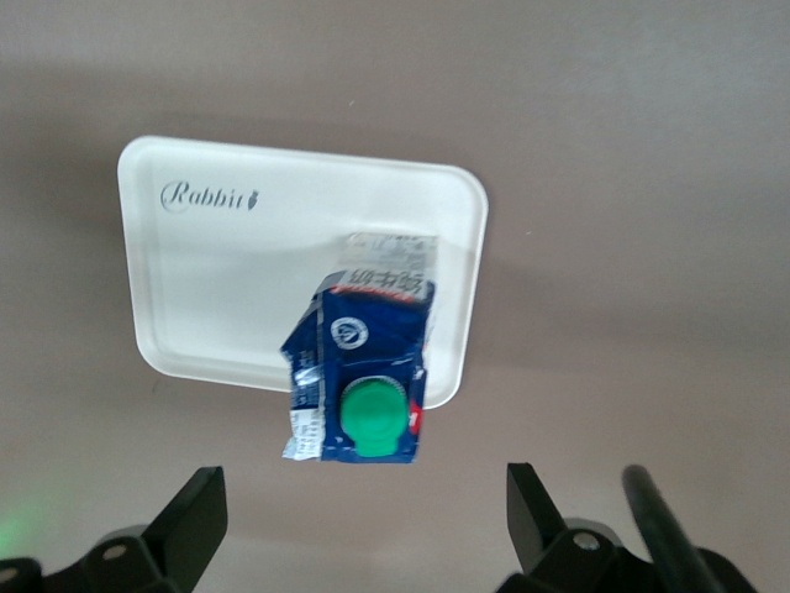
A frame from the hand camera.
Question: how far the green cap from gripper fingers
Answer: 5.7 centimetres

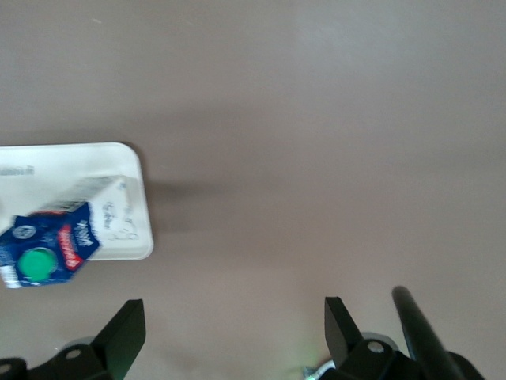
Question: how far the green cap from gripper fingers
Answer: 29.7 centimetres

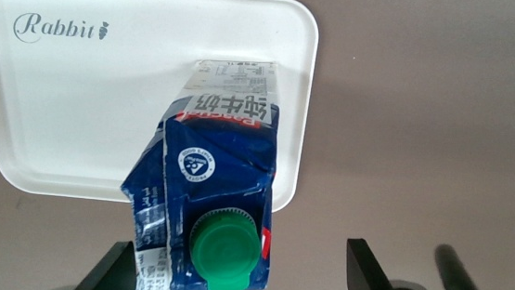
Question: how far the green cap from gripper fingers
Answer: 1.6 centimetres

